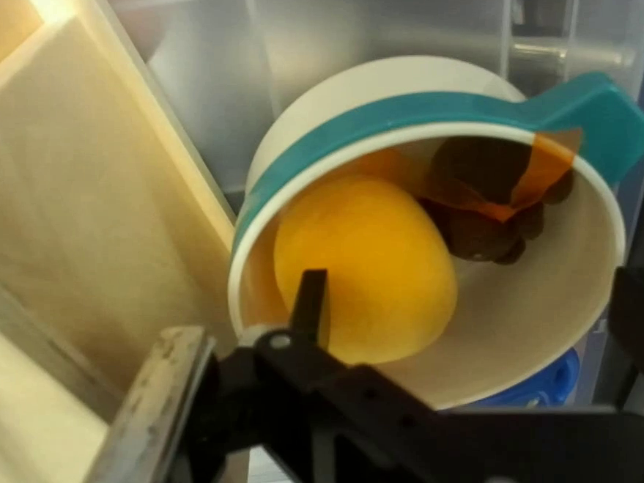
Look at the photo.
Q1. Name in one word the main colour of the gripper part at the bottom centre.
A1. Black

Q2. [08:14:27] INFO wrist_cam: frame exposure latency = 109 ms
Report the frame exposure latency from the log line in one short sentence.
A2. The frame exposure latency is 109 ms.

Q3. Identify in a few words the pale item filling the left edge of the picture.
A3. a light wooden structure

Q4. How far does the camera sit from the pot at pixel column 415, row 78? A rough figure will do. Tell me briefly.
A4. 16 centimeters or so.

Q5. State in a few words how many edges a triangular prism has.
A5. nine edges

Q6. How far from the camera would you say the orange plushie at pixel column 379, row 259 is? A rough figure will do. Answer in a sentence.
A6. The depth is 16 centimeters.

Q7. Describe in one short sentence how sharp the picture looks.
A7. The picture is somewhat soft and slightly blurry.

